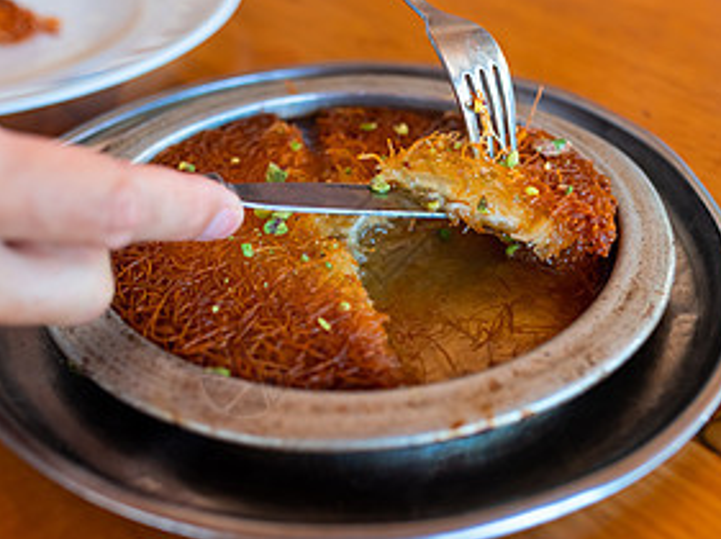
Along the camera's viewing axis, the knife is 13 in out.
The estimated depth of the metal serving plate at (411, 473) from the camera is 10 in.
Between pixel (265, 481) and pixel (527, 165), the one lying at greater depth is pixel (527, 165).
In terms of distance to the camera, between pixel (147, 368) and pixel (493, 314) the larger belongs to pixel (493, 314).
